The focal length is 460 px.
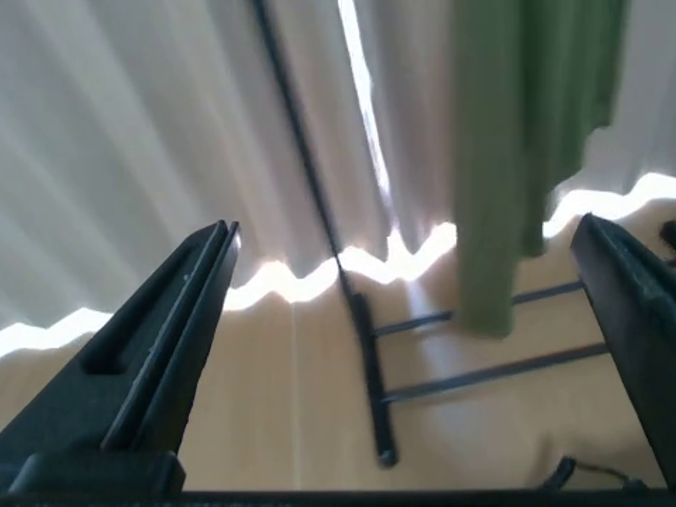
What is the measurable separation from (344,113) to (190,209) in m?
0.376

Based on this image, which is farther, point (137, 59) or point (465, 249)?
point (137, 59)

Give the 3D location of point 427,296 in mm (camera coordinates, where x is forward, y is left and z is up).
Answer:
(1023, -199, -94)

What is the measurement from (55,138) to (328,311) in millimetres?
621

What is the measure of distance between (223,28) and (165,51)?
0.109 metres

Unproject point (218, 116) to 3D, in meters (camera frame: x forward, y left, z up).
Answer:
(0.860, 0.217, 0.252)

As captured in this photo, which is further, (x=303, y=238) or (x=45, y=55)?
(x=303, y=238)

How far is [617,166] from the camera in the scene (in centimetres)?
98.3

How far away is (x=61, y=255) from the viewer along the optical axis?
1041mm

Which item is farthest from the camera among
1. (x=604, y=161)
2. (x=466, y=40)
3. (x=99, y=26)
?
(x=604, y=161)

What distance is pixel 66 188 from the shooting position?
91.6 centimetres

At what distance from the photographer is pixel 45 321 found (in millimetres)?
1205

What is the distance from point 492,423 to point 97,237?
0.867 metres

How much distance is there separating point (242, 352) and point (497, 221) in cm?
74.9

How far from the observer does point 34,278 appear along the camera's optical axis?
1.091 metres

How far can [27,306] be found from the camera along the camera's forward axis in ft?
3.800

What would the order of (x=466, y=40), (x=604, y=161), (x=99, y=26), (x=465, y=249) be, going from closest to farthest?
(x=466, y=40) → (x=465, y=249) → (x=99, y=26) → (x=604, y=161)

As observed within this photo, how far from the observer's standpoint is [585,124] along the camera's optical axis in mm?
605

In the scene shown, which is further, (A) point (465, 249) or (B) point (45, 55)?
(B) point (45, 55)

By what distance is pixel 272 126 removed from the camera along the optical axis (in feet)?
2.882

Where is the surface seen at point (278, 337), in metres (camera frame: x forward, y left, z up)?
(1.047, 0.133, -0.186)

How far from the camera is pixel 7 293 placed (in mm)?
1127

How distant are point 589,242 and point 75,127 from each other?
3.020ft
